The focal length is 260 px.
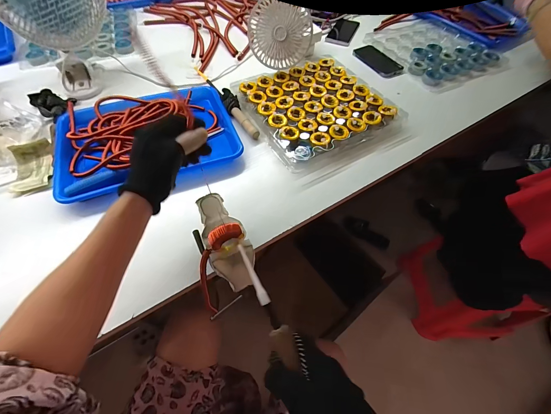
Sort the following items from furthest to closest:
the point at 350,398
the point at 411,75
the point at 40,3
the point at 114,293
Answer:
1. the point at 411,75
2. the point at 40,3
3. the point at 114,293
4. the point at 350,398

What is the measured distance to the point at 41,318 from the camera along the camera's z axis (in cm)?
24.1

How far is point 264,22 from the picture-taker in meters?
0.599

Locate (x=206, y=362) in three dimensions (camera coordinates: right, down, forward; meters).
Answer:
(-0.122, 0.273, 0.466)

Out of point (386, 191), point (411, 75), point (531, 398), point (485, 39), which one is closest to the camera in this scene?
point (411, 75)

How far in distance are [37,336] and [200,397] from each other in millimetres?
302

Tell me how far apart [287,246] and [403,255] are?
1.827 feet

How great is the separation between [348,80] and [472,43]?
0.471 m

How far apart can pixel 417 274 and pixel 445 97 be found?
2.247 feet

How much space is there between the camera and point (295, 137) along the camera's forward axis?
52.9 centimetres

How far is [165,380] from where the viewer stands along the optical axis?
0.424 meters

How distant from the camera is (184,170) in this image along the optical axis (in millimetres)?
484

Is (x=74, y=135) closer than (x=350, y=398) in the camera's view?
No

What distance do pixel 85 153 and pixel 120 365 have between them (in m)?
0.737

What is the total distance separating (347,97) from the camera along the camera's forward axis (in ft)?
1.971

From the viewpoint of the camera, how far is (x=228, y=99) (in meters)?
0.597

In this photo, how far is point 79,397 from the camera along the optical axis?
23.3 centimetres

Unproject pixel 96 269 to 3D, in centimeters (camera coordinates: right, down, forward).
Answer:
(-18.4, 6.4, 27.4)

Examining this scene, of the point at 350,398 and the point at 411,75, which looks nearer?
the point at 350,398

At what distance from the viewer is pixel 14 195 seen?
470mm

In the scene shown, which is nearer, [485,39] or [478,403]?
[485,39]

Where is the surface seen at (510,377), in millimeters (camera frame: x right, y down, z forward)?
(851, 615, 958)

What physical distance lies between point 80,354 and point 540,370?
1.348m
